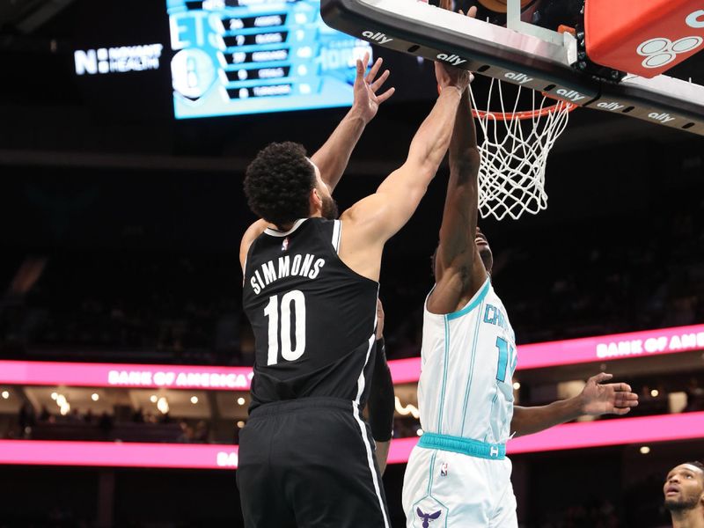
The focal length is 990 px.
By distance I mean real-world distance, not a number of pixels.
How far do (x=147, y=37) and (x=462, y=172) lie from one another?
38.7 ft

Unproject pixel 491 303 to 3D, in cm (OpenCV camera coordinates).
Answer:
(56, 16, 401)

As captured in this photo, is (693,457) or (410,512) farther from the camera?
(693,457)

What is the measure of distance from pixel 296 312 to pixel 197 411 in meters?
19.7

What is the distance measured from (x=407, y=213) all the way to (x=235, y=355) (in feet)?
53.1

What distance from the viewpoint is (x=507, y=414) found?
399 centimetres

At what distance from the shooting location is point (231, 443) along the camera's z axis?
1884 cm

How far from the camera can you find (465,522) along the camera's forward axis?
147 inches

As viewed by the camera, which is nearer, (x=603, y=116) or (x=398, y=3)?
(x=398, y=3)

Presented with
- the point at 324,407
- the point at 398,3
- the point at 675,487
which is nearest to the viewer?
the point at 324,407

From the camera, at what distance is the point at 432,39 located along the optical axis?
12.3 ft

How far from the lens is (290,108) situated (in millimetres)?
14203

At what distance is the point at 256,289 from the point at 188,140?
18.5 m

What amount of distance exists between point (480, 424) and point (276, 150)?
4.67 ft

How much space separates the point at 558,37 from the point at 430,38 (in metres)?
0.65

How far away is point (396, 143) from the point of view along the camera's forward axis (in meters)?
21.1

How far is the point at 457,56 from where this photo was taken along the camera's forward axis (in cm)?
382

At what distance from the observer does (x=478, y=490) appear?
12.4ft

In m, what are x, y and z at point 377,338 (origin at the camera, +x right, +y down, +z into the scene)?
(0.11, 0.31, 4.10)

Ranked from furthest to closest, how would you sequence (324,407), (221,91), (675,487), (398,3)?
(221,91) > (675,487) > (398,3) > (324,407)

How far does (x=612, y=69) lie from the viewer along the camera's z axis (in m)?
4.12

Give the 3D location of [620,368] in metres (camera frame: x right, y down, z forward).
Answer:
(4.69, 1.82, 17.28)
